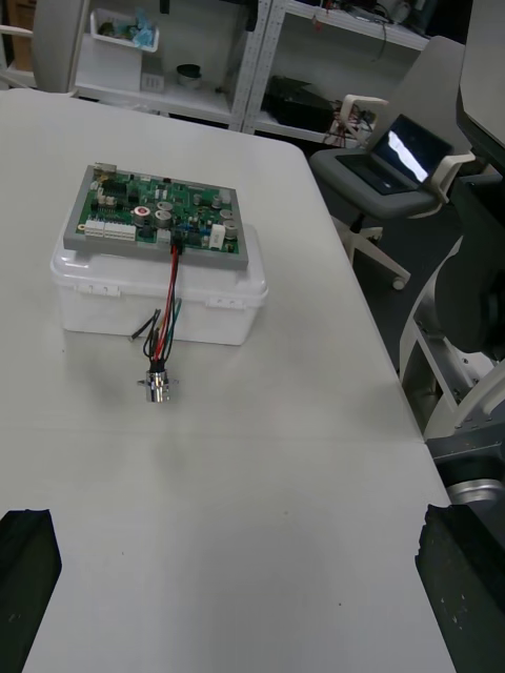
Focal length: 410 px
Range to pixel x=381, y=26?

2.29 m

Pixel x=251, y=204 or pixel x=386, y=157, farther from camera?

pixel x=386, y=157

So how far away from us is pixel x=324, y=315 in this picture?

0.66 m

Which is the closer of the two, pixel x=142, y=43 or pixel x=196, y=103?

pixel x=142, y=43

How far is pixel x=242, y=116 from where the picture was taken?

2.58 m

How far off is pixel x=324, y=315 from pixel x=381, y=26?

2.44 m

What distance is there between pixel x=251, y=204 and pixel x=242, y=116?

2.05 m

